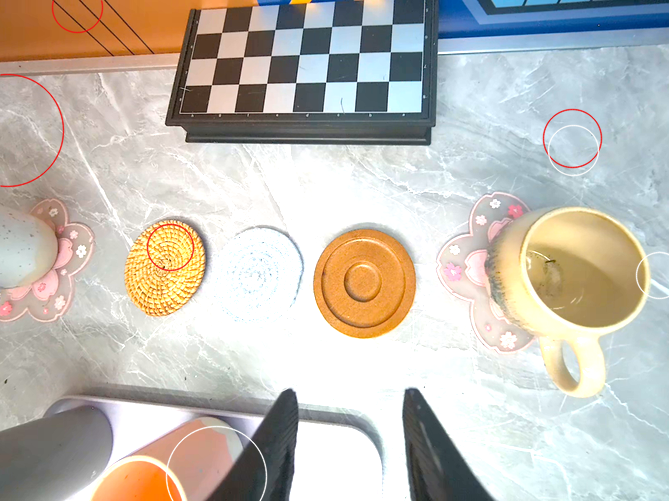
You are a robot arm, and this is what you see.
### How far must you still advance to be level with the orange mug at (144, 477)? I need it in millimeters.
77 mm

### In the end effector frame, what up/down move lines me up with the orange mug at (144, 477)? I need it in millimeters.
Down by 203 mm

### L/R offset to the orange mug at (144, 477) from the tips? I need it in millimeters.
Left by 182 mm

